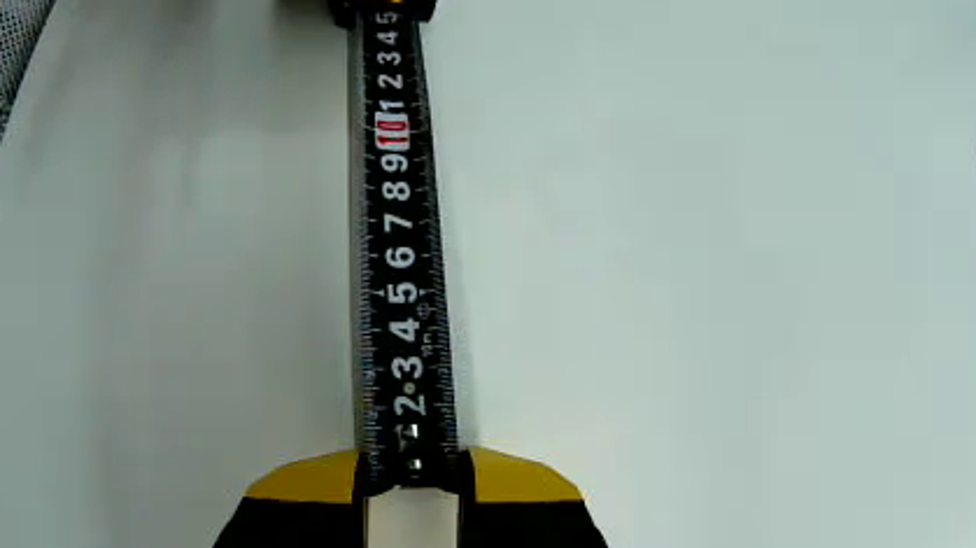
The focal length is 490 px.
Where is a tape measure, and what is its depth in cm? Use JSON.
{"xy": [401, 341], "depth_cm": 11.9}
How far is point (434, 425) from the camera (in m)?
0.110
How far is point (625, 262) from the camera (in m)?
0.140
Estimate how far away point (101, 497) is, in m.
0.119
